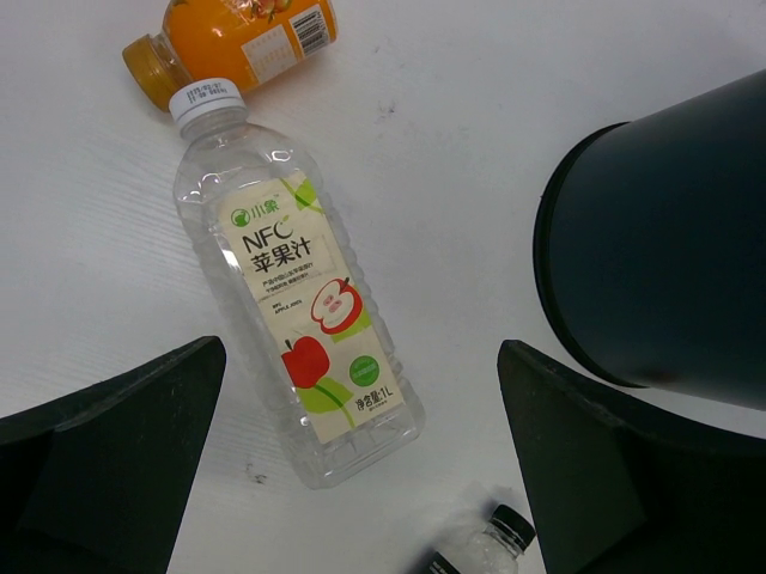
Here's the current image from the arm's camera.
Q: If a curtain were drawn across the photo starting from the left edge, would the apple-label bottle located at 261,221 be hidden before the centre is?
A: yes
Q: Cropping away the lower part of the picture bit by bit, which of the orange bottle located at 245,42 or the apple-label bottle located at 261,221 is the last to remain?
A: the orange bottle
